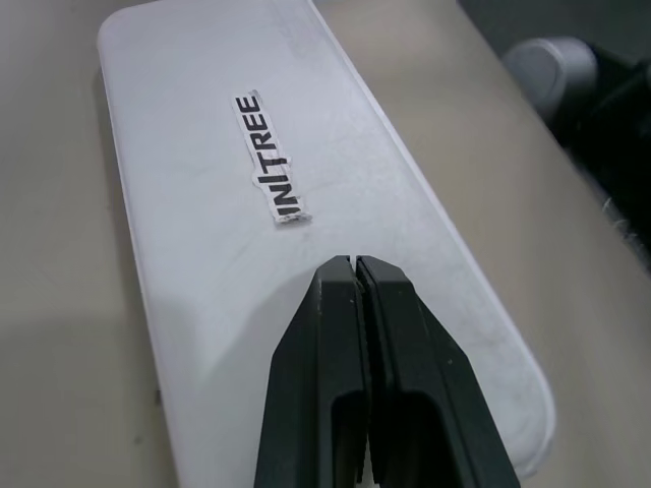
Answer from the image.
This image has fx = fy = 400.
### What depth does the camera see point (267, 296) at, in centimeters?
9.9 centimeters.

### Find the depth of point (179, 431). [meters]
0.085 meters.

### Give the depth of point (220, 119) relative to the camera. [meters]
0.124 meters.

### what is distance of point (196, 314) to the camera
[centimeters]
9.8 centimeters.

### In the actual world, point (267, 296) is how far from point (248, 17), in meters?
0.111 meters.

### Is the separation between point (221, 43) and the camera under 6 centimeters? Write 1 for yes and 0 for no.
0

